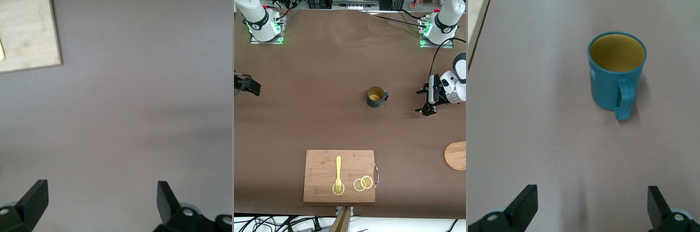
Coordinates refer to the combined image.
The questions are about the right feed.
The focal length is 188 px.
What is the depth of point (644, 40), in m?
0.411
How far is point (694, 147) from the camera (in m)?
0.285
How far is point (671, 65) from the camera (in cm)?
37.4
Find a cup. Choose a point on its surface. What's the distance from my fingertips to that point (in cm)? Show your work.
Where the fingertips would meet: at (593, 189), depth: about 16.4 cm
Cup: at (615, 77), depth: about 24.3 cm
Forward = object depth - fingertip depth = 24.3 - 16.4 = 7.9 cm
Right of the fingertips: about 2.4 cm
Down from the fingertips: about -11.4 cm
Distance = sqrt(forward^2 + right^2 + down^2) = sqrt(7.9^2 + 2.4^2 + (-11.4)^2) = 14.1 cm
